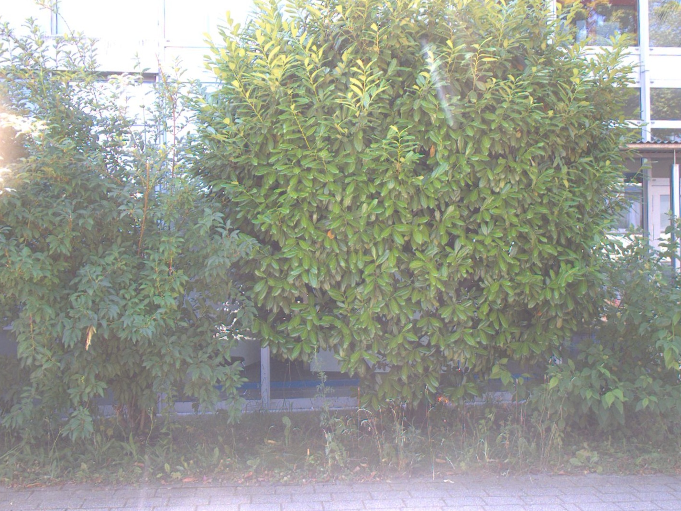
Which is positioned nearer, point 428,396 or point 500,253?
point 500,253

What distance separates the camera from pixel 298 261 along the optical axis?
520cm

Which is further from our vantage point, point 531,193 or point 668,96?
point 668,96

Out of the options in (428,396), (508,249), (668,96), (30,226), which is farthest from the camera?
(668,96)

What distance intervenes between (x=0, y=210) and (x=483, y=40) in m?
3.27

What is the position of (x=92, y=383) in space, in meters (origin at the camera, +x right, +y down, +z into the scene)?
(-1.55, 0.76, 4.88)

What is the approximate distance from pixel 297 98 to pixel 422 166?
0.94 meters

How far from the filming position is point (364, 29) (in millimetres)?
5234

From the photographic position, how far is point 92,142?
5.50 m

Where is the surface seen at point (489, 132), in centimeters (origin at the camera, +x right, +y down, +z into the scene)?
(100, -79, 515)

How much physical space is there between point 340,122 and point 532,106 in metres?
1.29

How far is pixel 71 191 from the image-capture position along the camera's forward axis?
16.3 ft

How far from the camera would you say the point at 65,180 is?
16.1 feet

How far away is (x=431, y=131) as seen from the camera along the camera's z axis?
16.4 ft

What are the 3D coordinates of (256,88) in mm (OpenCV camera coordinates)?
(-588, -1115, 5412)

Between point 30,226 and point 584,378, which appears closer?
point 30,226

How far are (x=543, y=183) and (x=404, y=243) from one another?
3.34 ft

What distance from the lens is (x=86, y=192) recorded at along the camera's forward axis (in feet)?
16.8

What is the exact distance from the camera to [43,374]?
4597 mm

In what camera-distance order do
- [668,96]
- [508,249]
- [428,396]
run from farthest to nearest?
[668,96] → [428,396] → [508,249]

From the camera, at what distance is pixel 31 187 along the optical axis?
4798 mm

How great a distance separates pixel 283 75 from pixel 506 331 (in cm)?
233

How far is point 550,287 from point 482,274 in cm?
48
